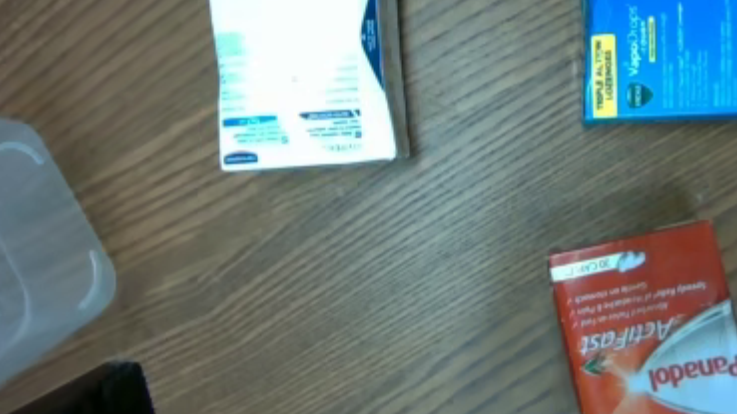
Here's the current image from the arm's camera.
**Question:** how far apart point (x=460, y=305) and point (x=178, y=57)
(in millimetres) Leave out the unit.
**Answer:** 192

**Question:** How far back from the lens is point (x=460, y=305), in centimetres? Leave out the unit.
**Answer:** 31.2

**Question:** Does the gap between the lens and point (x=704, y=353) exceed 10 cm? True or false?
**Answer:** True.

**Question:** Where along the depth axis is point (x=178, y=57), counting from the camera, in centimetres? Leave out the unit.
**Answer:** 34.6

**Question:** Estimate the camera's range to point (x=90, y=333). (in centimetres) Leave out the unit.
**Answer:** 36.4

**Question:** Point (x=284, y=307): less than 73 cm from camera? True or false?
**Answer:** True.

